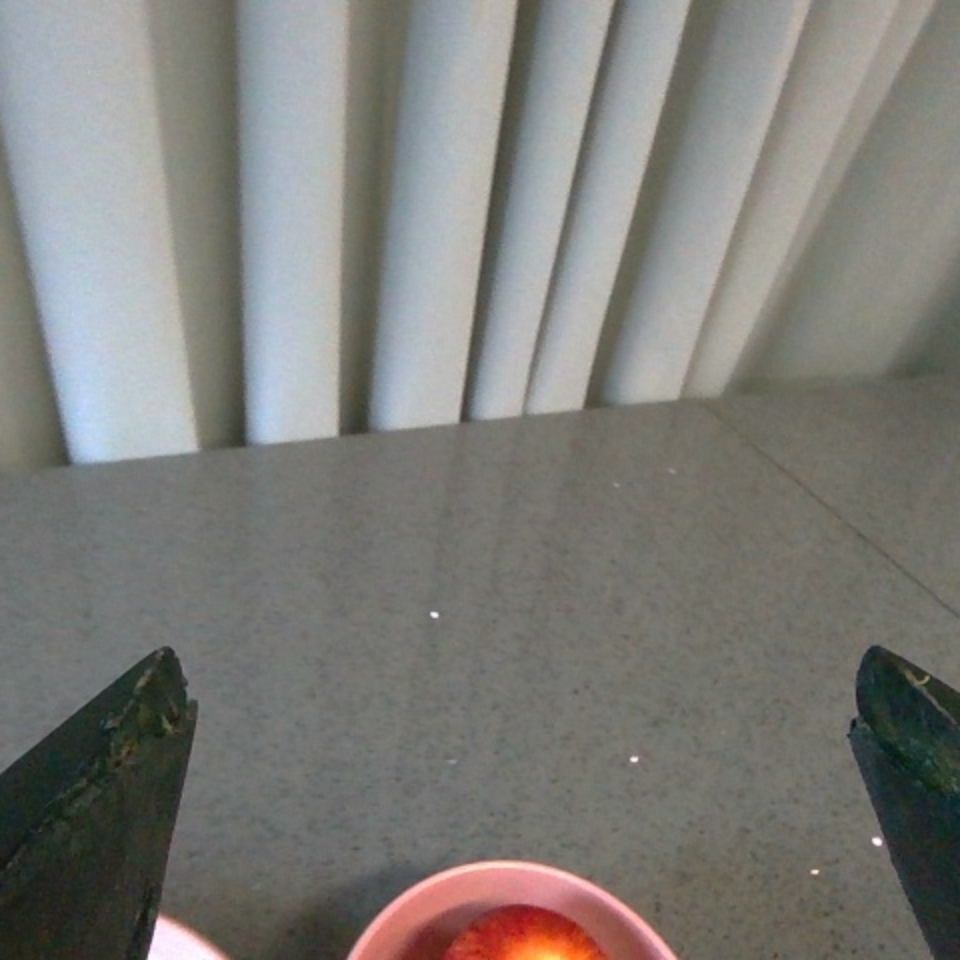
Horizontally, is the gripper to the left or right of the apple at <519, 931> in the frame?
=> left
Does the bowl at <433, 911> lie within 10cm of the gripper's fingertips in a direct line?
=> no
